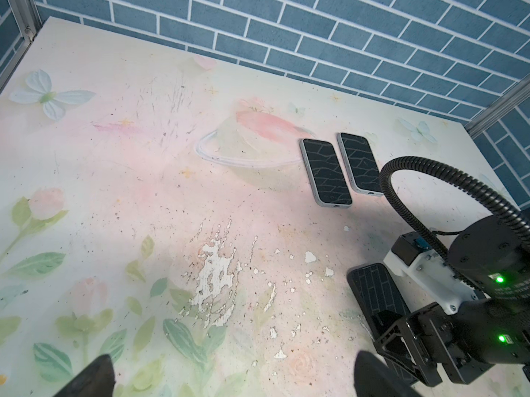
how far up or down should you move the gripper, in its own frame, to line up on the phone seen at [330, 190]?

0.066 meters down.

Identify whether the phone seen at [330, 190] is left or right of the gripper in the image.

Right.

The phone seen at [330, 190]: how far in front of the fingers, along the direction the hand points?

Roughly 0.363 meters.

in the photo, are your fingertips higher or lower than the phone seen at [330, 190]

Lower.

